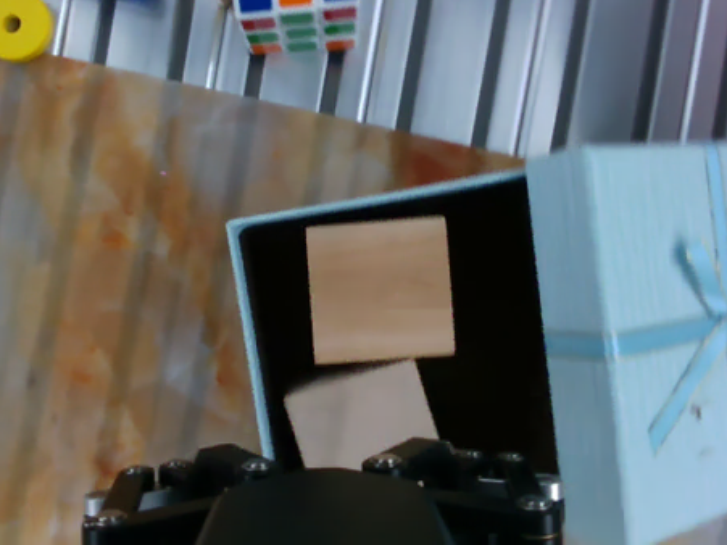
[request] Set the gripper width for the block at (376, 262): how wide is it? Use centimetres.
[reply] 5.9 cm
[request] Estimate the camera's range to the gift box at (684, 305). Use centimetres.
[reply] 29.0 cm
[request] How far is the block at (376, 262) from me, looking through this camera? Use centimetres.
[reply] 30.8 cm
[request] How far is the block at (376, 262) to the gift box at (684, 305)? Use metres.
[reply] 0.123 m
